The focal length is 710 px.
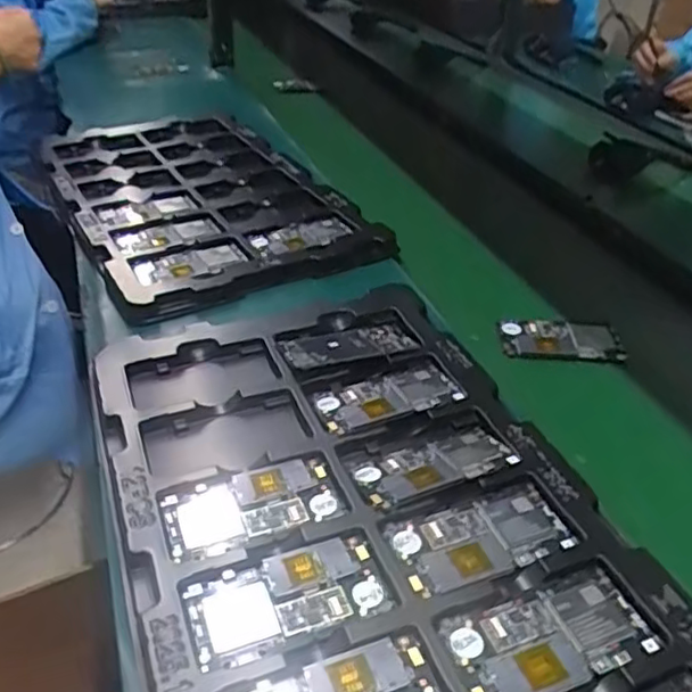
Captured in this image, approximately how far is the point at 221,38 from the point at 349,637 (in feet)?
4.29

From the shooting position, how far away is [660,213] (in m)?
1.19

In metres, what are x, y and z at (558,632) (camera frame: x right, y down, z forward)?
(0.132, 0.178, 0.443)

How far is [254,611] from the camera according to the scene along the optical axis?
1.486ft

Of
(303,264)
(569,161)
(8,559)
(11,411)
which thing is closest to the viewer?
(303,264)

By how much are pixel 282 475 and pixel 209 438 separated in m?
0.09

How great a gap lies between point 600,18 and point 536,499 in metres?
2.35

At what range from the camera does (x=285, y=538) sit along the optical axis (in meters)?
0.50

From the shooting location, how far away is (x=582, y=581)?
47.2 cm

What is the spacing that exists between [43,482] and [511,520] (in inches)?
45.50

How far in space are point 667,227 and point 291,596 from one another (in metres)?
1.00

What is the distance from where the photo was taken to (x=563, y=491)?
1.767ft

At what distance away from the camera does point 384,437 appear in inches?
22.96

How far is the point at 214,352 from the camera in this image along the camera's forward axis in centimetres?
68.2

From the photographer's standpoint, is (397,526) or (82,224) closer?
(397,526)

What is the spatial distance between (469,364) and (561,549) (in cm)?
21.4

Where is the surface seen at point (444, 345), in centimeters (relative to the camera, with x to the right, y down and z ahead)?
(9.5, -0.1, 68.6)

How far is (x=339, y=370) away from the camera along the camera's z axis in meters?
0.65

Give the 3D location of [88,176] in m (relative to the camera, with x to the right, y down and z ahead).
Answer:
(-0.386, -0.253, 1.065)

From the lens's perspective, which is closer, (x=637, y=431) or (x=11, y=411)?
(x=637, y=431)

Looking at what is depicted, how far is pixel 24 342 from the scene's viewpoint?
3.600ft

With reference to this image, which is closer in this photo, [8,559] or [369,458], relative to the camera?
[369,458]

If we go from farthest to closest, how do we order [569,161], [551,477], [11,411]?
[569,161] > [11,411] > [551,477]
